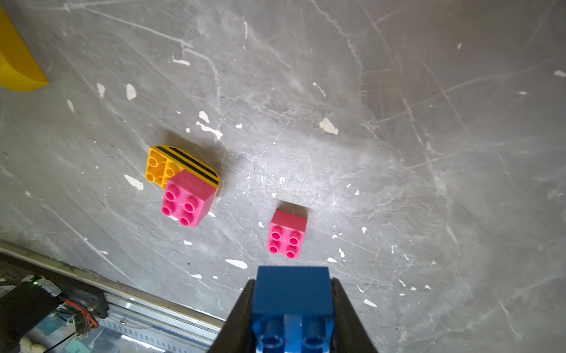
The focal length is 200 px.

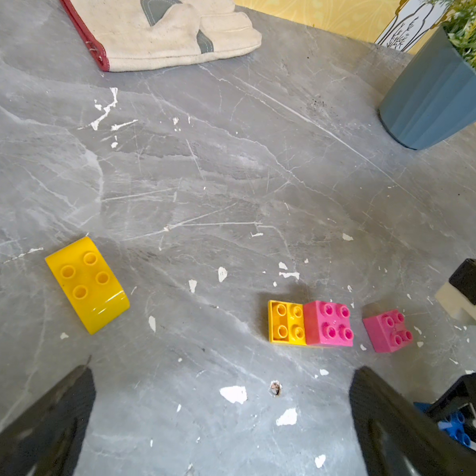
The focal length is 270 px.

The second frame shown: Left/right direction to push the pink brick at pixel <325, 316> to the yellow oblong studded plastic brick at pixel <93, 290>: left.
